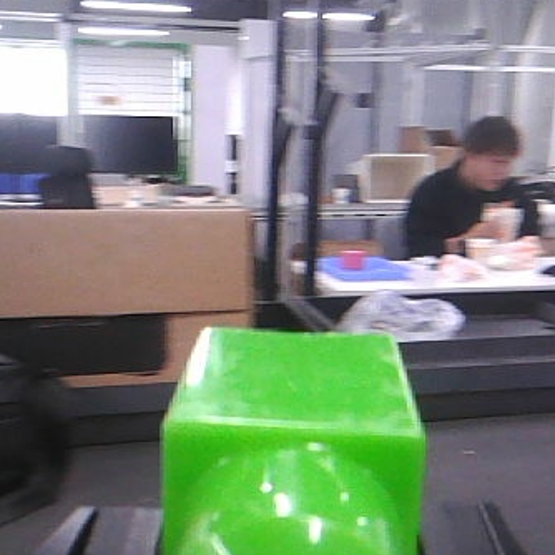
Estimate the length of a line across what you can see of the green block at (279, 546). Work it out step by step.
True span ≈ 3.0 cm
Opposite edges: (162, 543), (417, 551)
Span in pixels = √((417 - 162)² + (551 - 543)²) = 255 px
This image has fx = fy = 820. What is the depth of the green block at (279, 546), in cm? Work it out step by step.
Distance = focal length · true span / span in pixels = 820 · 3.0 / 255 = 9.6 cm
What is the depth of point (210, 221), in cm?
97.5
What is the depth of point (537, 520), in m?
0.81
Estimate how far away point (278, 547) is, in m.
0.09
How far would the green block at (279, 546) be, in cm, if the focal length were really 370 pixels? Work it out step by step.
Distance = focal length · true span / span in pixels = 370 · 3.0 / 255 = 4.4 cm
